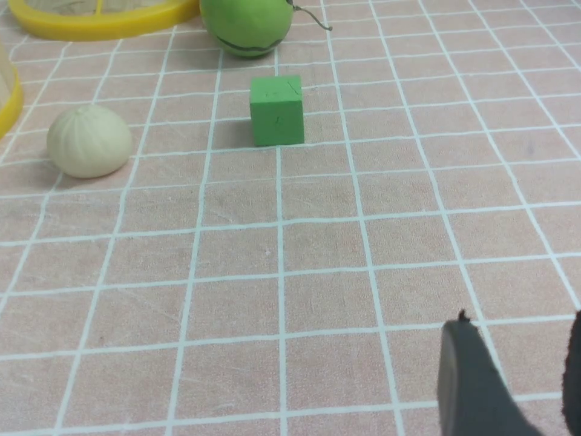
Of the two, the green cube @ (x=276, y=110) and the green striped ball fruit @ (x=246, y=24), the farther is the green striped ball fruit.
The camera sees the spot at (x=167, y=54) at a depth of 19.6 in.
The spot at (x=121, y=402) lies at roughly 9.7 in from the camera.
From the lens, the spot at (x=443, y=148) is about 14.6 in away.
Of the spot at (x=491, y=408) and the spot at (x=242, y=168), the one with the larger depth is the spot at (x=242, y=168).
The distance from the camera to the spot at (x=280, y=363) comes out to 10.1 in.
